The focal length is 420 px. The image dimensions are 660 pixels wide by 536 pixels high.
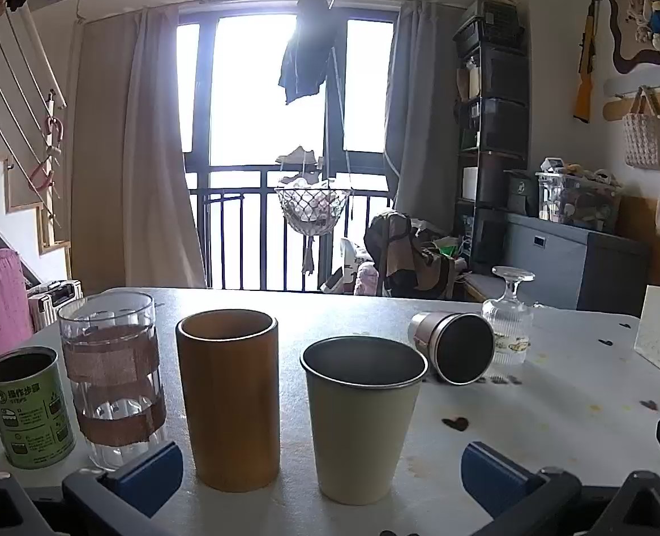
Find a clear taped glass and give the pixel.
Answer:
(114, 376)

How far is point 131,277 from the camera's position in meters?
2.56

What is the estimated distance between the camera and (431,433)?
0.36 metres

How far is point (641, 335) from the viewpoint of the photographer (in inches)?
22.60

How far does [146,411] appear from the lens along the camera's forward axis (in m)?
0.28

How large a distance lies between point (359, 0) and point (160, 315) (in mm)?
2584

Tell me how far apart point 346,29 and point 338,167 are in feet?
3.29

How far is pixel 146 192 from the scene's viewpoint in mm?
2563

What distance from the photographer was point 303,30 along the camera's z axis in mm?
1812

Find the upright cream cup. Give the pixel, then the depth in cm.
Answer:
[361, 421], 23.8 cm

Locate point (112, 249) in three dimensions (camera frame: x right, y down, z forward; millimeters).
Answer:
(-1450, -171, 2578)

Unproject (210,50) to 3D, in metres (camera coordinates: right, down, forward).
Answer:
(-0.797, -1.543, 2.575)

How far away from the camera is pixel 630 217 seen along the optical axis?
4.928 feet

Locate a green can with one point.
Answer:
(29,410)

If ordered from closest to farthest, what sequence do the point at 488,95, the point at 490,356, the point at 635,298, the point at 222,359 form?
the point at 222,359 < the point at 490,356 < the point at 635,298 < the point at 488,95

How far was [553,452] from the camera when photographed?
12.69 inches

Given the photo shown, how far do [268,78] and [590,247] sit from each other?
2.23m

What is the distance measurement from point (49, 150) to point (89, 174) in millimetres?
837

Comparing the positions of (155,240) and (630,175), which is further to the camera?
(155,240)

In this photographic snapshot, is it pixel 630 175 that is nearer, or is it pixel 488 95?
pixel 630 175
